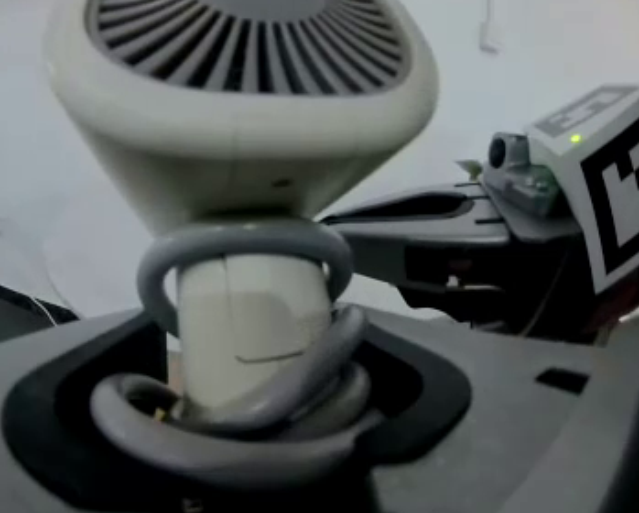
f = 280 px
what depth is pixel column 39, row 30 at
A. 408 millimeters B. 257 millimeters
-> A
How far does pixel column 30, row 169 sit from pixel column 39, row 30?
A. 542 millimeters B. 124 millimeters C. 259 millimeters D. 59 millimeters
-> A
So how far away from us is pixel column 17, row 235 in this picture?
A. 2763 millimeters B. 1410 millimeters C. 720 millimeters
-> C
Please estimate how far pixel column 458, row 143 lies from pixel column 28, row 90.
A. 532 millimeters B. 1557 millimeters C. 910 millimeters D. 311 millimeters
-> B
How far off is pixel column 28, row 90 from whoever took this picture?
A. 497 millimeters B. 325 millimeters C. 760 millimeters
-> A
Depth reading at pixel column 30, row 169?
A. 627 millimeters B. 386 millimeters
-> A
Range to pixel column 77, row 145?
A. 321 millimeters B. 641 millimeters
-> B
At what distance from the camera does pixel column 458, row 143 appear?
A. 876 millimeters B. 1474 millimeters
-> A
